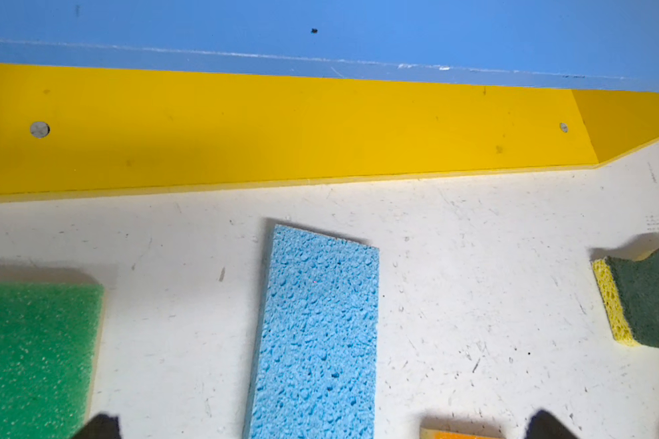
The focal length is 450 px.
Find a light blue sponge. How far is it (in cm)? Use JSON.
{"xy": [310, 416], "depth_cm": 25.6}
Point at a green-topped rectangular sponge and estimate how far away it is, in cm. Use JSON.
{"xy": [4, 394], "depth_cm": 20.6}
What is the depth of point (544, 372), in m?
0.34
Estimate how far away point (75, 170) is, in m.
0.26
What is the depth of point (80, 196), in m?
0.26
